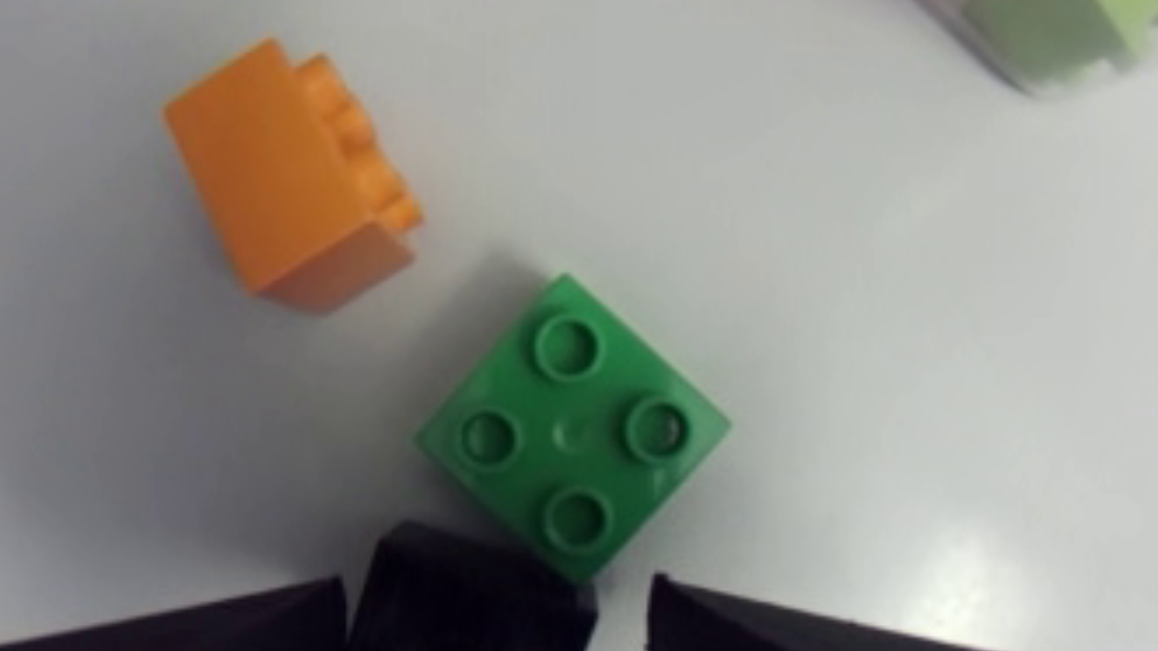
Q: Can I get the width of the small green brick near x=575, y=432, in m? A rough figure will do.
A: 0.03 m.
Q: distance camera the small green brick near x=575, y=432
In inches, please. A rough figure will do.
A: 4 in.
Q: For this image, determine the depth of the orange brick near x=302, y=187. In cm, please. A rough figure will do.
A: 10 cm.
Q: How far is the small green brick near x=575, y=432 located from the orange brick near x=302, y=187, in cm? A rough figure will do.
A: 5 cm.
